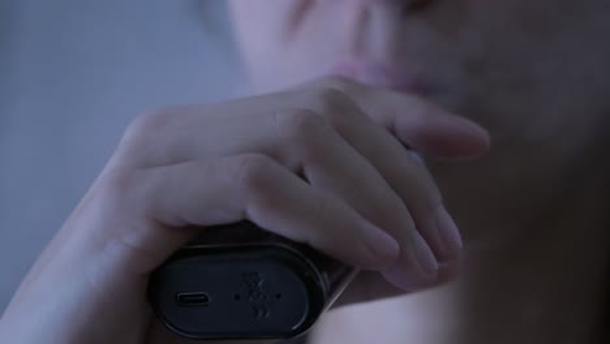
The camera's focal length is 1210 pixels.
**Question:** Depth reading at the black vape device?
Options: 16 cm | 29 cm
**Answer:** 29 cm

